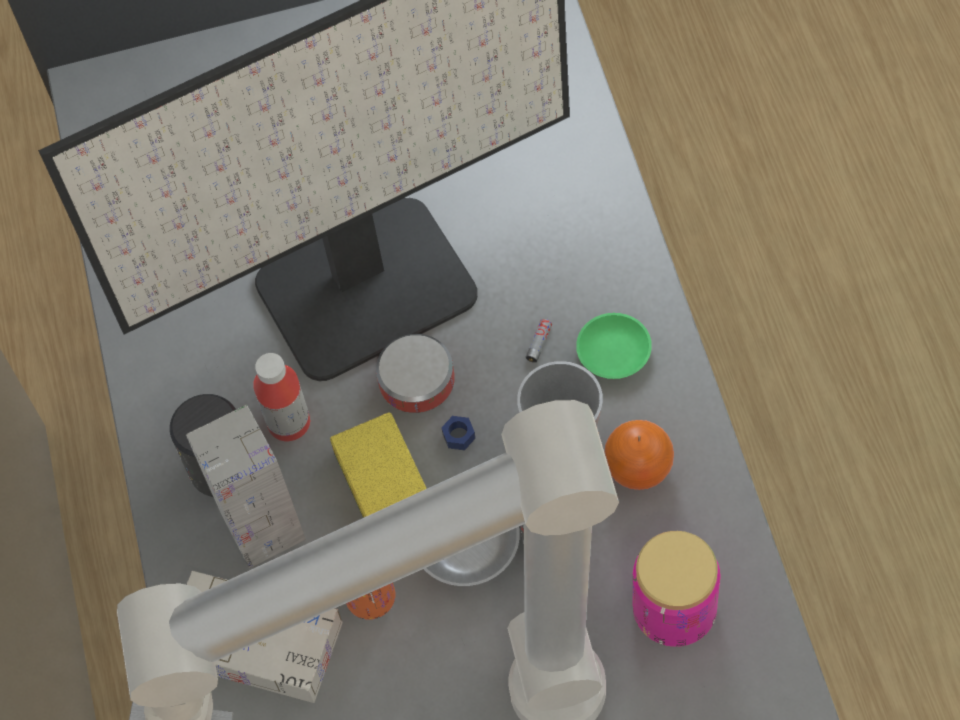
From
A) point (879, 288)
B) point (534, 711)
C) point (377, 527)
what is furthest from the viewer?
point (879, 288)

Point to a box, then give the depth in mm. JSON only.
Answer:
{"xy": [247, 485], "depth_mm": 1961}

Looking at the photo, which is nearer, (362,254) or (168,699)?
(168,699)

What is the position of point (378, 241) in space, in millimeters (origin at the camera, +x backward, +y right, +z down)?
(-2285, -117, -137)

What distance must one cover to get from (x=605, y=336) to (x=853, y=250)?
1180 millimetres

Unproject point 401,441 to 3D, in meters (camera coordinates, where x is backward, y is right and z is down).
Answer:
(-2.131, -0.084, 0.088)

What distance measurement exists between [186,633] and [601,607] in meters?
0.555

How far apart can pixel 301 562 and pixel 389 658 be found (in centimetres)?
46.0

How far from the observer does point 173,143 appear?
187.5 centimetres

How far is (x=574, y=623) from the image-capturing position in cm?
179.4

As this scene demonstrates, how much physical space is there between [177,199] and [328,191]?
0.183 metres

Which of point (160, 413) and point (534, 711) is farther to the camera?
point (160, 413)

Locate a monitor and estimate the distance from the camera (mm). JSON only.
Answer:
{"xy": [315, 170], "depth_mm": 2024}

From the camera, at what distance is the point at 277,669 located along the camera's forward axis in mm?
2014

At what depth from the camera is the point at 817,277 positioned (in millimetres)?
3261

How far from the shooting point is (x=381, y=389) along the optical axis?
7.149 ft

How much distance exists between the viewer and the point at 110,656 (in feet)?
9.936

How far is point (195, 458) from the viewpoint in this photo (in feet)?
6.777

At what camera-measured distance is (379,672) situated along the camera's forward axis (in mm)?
2047
